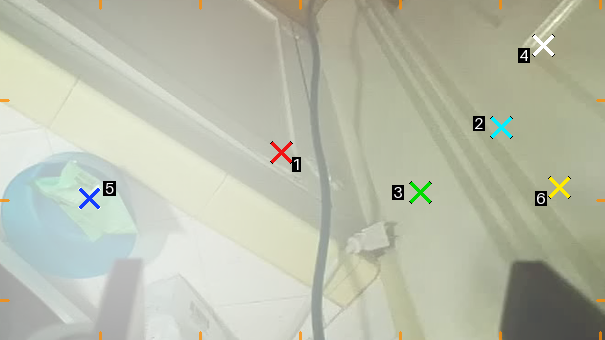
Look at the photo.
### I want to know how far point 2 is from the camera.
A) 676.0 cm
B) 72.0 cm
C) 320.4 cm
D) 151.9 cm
B

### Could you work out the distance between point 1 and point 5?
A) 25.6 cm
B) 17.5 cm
A

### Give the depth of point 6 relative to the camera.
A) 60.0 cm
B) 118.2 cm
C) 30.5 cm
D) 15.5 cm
A

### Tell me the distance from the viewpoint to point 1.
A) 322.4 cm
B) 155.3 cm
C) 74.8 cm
C

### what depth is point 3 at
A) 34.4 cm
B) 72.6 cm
B

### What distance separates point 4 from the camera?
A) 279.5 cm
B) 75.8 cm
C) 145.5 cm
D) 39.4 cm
B

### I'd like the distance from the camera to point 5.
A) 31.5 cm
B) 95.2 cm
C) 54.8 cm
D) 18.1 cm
C

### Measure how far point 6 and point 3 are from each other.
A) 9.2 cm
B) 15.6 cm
B

